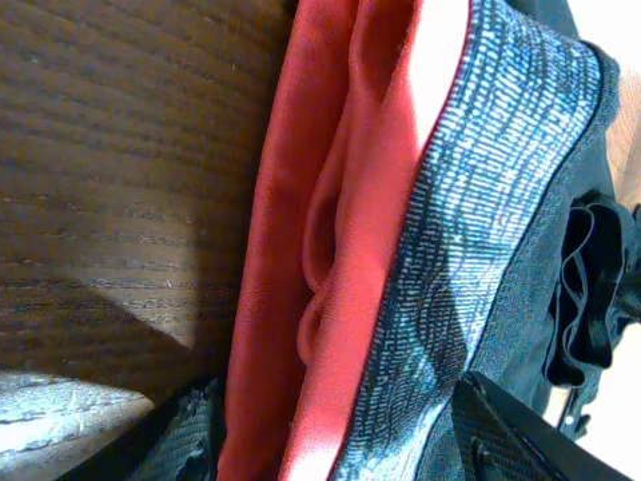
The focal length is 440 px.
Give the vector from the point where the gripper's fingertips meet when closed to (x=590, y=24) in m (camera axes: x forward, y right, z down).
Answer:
(0.134, 0.145, -0.152)

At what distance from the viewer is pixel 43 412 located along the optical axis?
0.239 ft

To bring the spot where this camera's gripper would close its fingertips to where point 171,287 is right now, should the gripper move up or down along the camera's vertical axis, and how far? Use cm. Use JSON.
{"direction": "up", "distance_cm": 2.5}

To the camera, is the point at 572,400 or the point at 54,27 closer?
the point at 54,27

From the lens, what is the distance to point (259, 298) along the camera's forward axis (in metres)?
0.09

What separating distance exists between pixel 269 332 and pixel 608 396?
40.56 inches

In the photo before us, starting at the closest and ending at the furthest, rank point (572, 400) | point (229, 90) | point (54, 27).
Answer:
point (54, 27) < point (229, 90) < point (572, 400)

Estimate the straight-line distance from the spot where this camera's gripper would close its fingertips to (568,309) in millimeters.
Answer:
221

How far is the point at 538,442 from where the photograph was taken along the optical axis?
6.0cm

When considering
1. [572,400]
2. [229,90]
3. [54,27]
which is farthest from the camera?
[572,400]

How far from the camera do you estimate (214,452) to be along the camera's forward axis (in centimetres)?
9.0

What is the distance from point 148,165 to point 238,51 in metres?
0.03

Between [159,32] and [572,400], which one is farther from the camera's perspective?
[572,400]

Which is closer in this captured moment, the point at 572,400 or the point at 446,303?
the point at 446,303

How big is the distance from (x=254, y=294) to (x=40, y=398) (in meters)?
0.04

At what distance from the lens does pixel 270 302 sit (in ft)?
0.29

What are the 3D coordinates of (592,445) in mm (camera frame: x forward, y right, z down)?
(874, 569, 430)

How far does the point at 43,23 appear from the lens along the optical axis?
0.06 m

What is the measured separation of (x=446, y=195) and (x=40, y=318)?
6.6 cm

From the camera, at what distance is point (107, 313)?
0.251 ft

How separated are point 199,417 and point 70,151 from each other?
51 mm

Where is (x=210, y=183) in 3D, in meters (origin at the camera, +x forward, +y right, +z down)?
(0.084, -0.021, -0.011)

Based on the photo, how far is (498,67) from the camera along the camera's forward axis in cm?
6.2

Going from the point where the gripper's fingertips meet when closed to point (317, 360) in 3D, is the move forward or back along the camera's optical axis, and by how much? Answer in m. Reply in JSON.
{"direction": "back", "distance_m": 0.028}

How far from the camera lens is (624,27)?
28.4 cm

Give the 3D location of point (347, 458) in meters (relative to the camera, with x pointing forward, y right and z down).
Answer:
(0.074, 0.005, 0.037)
